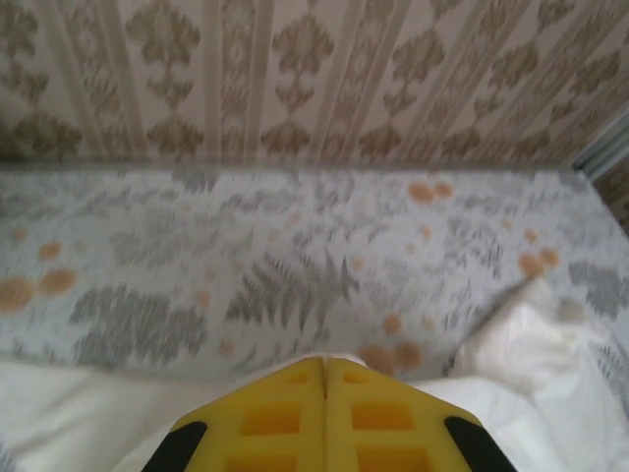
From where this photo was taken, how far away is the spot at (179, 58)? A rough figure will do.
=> 0.40 m
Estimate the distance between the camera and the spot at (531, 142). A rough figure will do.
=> 0.63 m
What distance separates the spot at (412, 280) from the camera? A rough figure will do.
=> 0.47 m
